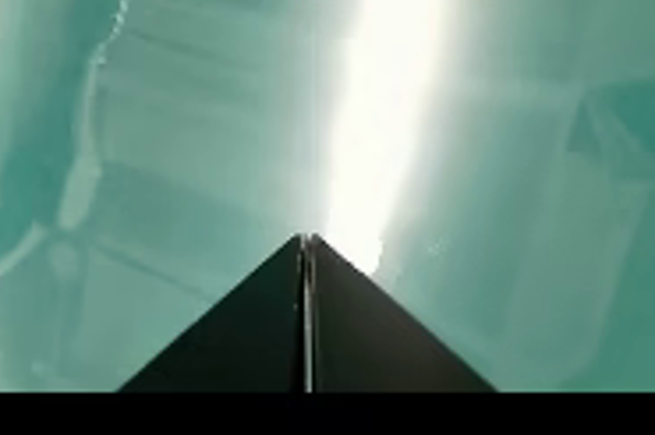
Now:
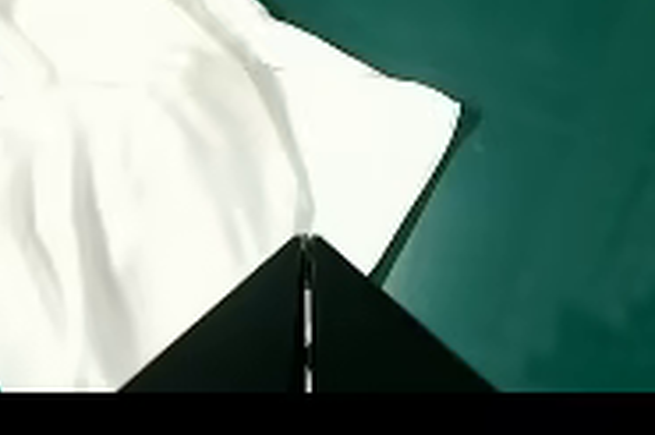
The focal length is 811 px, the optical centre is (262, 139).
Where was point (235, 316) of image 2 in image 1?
on the gripper
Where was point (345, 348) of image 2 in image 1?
on the gripper
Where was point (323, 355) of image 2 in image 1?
on the gripper
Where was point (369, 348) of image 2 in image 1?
on the gripper
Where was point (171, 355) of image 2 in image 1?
on the gripper
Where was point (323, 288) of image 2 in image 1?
on the gripper
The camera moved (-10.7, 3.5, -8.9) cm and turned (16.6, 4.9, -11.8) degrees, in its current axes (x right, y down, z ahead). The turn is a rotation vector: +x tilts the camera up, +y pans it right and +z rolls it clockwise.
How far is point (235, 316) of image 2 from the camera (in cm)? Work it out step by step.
Same point in image 1: it moves with the camera, so can't triangulate
Depth ≈ 12.6 cm
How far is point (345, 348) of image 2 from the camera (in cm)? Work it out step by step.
Same point in image 1: it moves with the camera, so can't triangulate
Depth ≈ 11.5 cm
